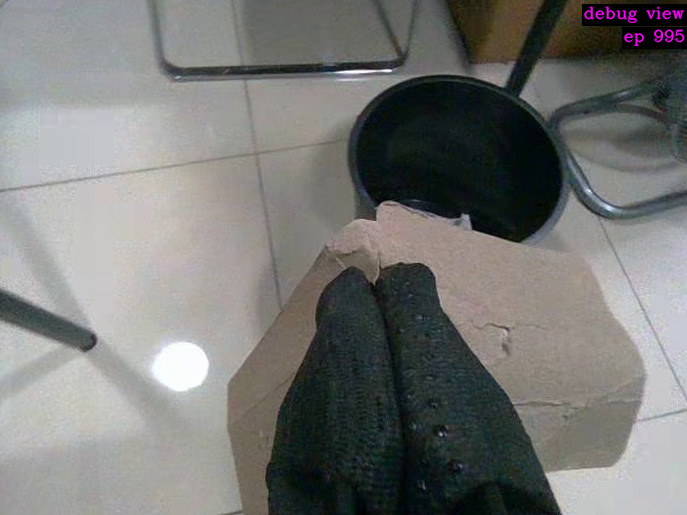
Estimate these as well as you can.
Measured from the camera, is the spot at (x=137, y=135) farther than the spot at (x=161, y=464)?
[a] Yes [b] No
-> a
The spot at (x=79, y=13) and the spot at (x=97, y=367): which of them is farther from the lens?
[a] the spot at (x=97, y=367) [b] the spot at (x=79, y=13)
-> b
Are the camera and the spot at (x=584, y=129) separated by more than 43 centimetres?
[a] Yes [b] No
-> a
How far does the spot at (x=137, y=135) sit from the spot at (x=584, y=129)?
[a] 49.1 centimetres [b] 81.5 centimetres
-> b
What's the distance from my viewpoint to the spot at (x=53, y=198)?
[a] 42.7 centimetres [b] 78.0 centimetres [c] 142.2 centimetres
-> b
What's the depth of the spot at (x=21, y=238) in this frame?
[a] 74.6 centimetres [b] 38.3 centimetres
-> a
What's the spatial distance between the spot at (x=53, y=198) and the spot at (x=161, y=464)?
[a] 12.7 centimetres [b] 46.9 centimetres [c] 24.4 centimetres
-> b
